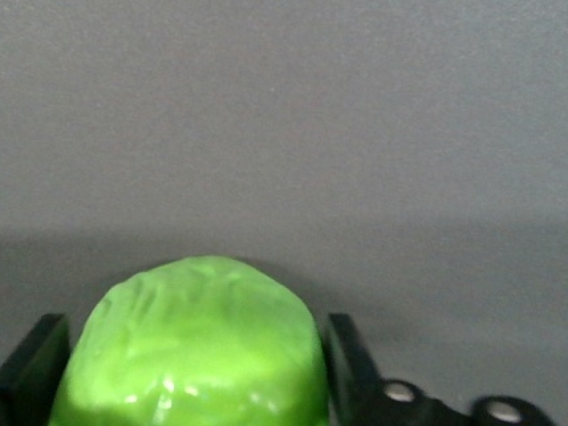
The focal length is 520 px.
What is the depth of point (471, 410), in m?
0.101
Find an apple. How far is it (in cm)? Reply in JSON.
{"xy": [189, 366], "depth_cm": 11.2}
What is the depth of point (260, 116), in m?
0.164
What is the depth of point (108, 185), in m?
0.168
